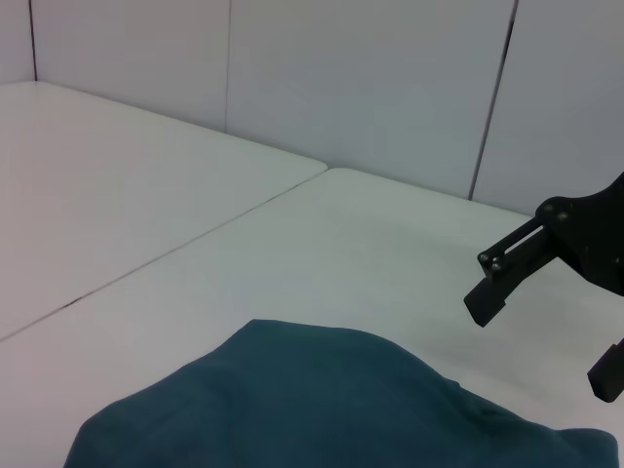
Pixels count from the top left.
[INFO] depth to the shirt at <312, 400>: 0.382 metres.
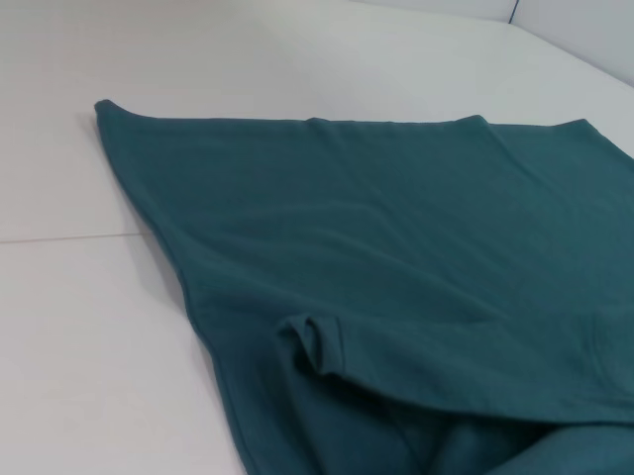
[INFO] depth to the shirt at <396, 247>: 0.397 metres.
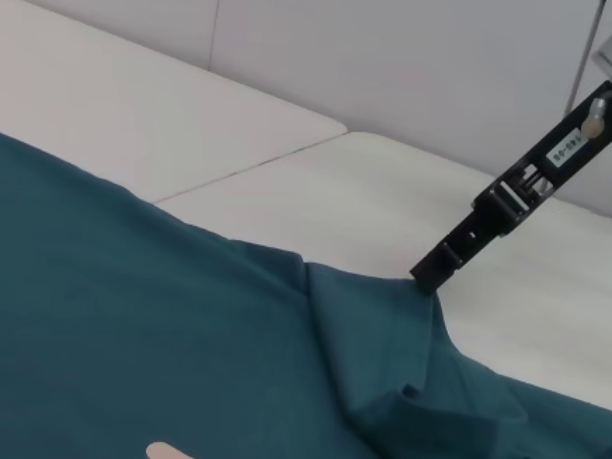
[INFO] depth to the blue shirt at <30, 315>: 0.436 metres.
